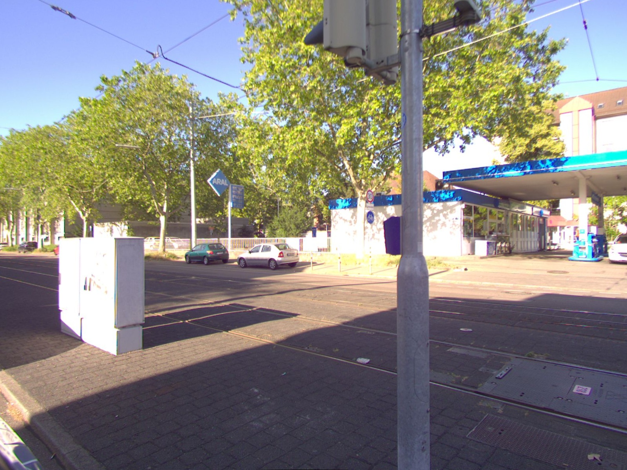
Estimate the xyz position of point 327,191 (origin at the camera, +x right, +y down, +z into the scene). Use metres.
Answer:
(2.35, -6.99, 64.20)

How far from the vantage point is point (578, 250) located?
42.5 meters

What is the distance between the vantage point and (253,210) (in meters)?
60.9

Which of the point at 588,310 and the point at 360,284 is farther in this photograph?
the point at 360,284

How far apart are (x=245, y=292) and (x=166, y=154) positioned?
24908 millimetres

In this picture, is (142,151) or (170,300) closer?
(170,300)

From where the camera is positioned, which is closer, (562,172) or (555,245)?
(562,172)

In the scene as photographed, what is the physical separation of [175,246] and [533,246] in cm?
3332

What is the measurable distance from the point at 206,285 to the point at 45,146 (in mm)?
35219

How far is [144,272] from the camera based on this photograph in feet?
16.2

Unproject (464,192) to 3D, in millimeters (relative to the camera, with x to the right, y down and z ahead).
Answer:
(8889, -2432, 23066)

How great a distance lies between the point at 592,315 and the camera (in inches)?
273

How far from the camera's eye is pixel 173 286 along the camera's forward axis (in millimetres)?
11935

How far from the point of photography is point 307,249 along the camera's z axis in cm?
2522

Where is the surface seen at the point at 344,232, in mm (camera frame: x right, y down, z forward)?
(2220, -148, 28325)

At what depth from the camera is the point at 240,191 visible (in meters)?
32.2

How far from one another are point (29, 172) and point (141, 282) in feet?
140

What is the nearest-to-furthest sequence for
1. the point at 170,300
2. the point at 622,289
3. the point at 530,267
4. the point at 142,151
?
the point at 170,300
the point at 622,289
the point at 530,267
the point at 142,151

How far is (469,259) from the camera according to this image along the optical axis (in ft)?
71.3

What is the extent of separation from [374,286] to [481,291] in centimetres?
304

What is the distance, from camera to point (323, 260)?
24356mm

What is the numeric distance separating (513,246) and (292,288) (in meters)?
25.9

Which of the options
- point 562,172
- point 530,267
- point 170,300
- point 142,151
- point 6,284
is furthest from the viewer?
point 142,151
